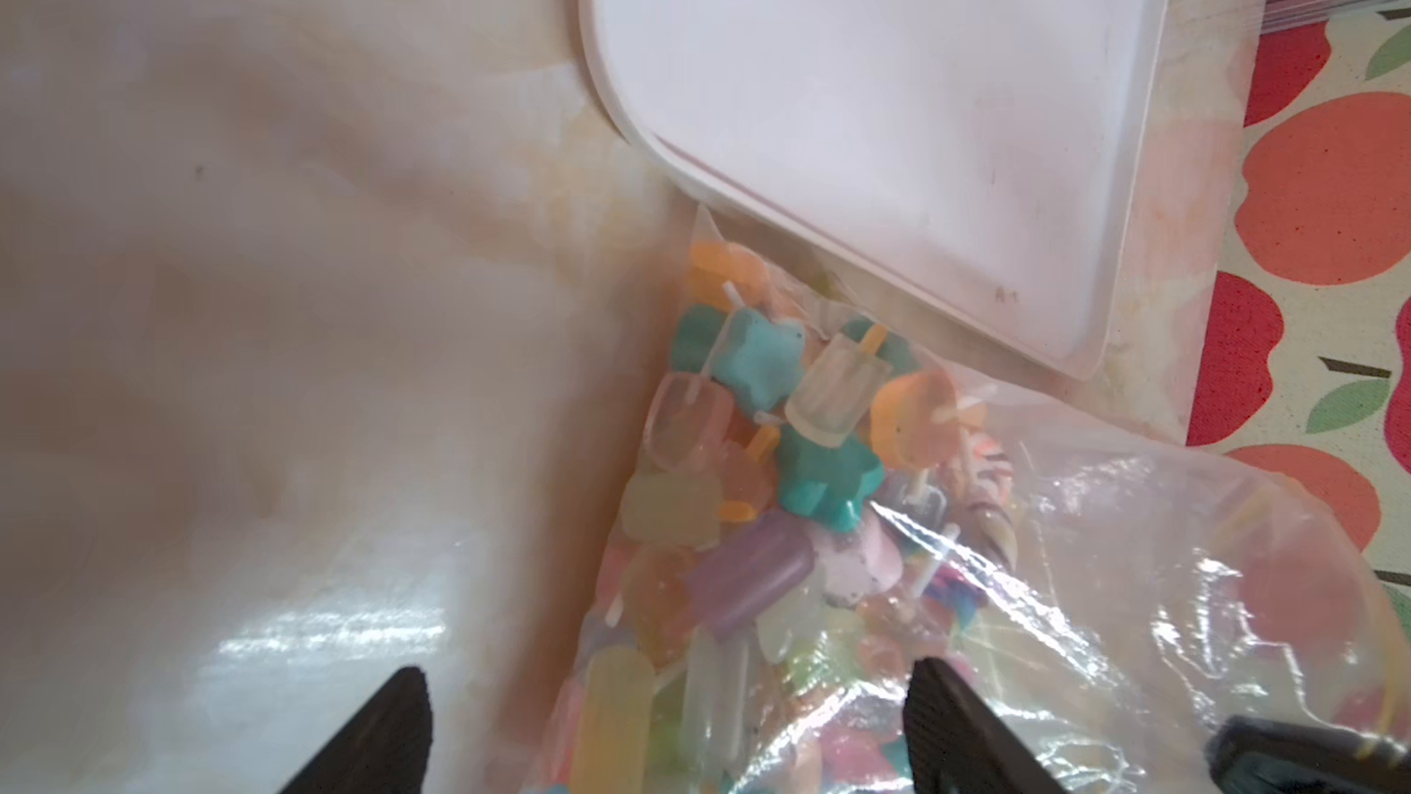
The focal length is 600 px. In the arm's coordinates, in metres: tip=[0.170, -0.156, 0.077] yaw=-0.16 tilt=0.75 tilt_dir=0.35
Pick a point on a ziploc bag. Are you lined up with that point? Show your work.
Ziploc bag: at (870, 512)
Going straight down, the gripper lands at: (489, 544)
Gap right in the picture ≈ 0.072 m
Gap up in the picture ≈ 0.007 m
Picture right, in the arm's axes = (cos(yaw), sin(yaw)) = (cos(-0.16), sin(-0.16)) = (0.987, -0.159)
Picture up, in the arm's axes = (-sin(yaw), cos(yaw)) = (0.159, 0.987)
Move = gap right * picture right + gap up * picture up = 0.072 * (0.987, -0.159) + 0.007 * (0.159, 0.987) = (0.072, -0.005) m
Goal = tip + move = (0.170, -0.156) + (0.072, -0.005) = (0.242, -0.161) m
Length of the move = sqrt(0.072^2 + (-0.005)^2) = 0.072 m
Lined up (within 0.02 m)? 0.072 >= 0.02, so no
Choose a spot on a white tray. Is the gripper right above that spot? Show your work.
White tray: at (876, 8)
Going straight down, the gripper lands at: (489, 544)
Gap right in the picture ≈ 0.147 m
Gap up in the picture ≈ 0.145 m
Picture right, in the arm's axes = (cos(yaw), sin(yaw)) = (cos(-0.16), sin(-0.16)) = (0.987, -0.159)
Picture up, in the arm's axes = (-sin(yaw), cos(yaw)) = (0.159, 0.987)
Move = gap right * picture right + gap up * picture up = 0.147 * (0.987, -0.159) + 0.145 * (0.159, 0.987) = (0.168, 0.120) m
Goal = tip + move = (0.170, -0.156) + (0.168, 0.120) = (0.338, -0.036) m
Length of the move = sqrt(0.168^2 + 0.120^2) = 0.206 m
Lined up (within 0.02 m)? 0.206 >= 0.02, so no
